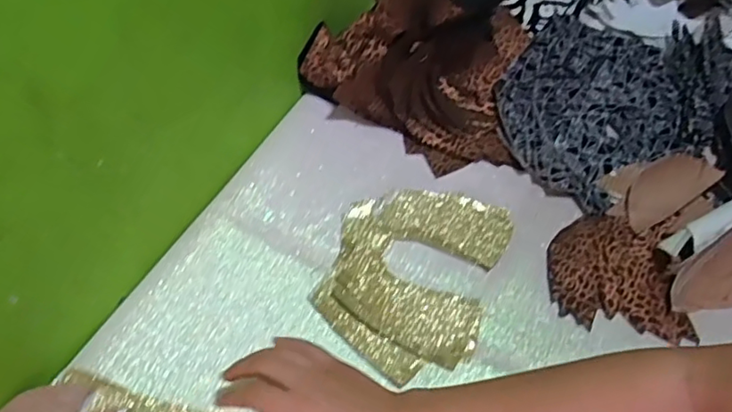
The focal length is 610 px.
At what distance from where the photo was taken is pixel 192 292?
564 millimetres

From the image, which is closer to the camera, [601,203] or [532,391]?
[532,391]

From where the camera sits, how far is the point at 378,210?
60.2 cm

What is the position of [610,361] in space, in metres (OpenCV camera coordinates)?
(0.158, 0.100, 0.397)

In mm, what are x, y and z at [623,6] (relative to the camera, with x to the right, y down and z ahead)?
(316, -244, 753)

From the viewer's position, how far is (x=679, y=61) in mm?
693

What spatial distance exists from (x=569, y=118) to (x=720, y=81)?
0.180 meters

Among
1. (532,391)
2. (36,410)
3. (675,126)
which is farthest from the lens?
(675,126)

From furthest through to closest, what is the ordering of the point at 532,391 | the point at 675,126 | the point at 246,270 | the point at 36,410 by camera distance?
the point at 675,126, the point at 246,270, the point at 36,410, the point at 532,391

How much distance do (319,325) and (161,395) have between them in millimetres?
144

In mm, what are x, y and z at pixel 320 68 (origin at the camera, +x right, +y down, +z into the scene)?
(-49, -147, 658)

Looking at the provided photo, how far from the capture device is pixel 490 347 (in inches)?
21.30

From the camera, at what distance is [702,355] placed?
0.361 meters

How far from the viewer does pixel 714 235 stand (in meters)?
0.553

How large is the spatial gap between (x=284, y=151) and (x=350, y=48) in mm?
127

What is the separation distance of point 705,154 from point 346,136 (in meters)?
0.380

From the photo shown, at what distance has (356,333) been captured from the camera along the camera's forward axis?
0.546 metres

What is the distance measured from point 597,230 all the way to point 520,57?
0.736 feet

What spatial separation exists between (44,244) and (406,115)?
0.366 m

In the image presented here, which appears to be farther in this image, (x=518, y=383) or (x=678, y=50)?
(x=678, y=50)

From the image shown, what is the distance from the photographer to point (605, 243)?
22.98 inches

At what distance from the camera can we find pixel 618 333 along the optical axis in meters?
0.551

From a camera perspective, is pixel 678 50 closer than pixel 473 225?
No
